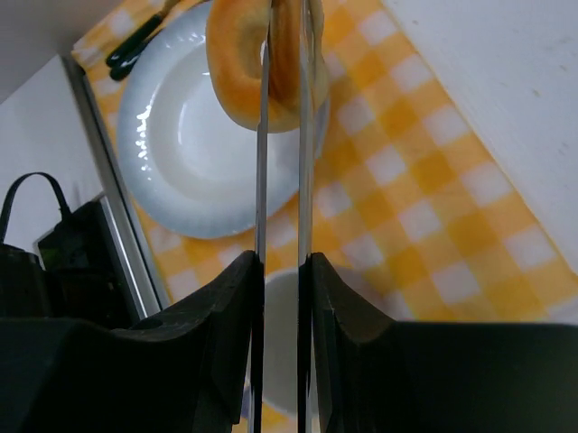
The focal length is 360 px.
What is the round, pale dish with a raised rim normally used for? It is normally used for holding or serving food.
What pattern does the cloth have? Orange and white checks
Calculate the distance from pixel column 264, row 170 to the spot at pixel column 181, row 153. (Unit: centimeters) about 10.8 cm
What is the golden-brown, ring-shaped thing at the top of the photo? It looks like a bagel or a similar ring of bread.
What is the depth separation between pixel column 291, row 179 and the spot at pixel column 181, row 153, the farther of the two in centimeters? about 5.9 cm
